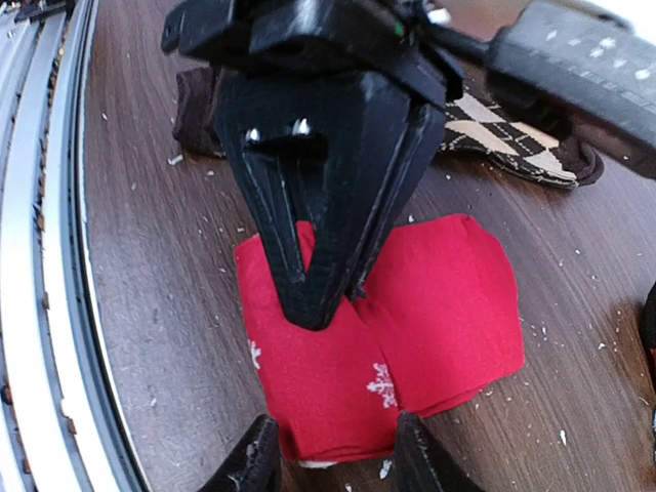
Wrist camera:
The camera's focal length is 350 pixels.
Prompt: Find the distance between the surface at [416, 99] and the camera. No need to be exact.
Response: Depth: 96 millimeters.

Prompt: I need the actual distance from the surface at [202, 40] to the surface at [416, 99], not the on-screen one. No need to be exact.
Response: ~63 millimeters

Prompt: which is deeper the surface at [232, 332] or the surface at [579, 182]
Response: The surface at [579, 182] is further away.

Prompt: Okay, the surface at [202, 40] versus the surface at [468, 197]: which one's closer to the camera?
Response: The surface at [202, 40] is in front.

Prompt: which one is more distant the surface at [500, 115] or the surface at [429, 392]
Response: The surface at [500, 115], by depth.

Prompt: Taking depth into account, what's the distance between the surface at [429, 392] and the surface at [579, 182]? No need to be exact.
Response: I'd say 194 millimeters.

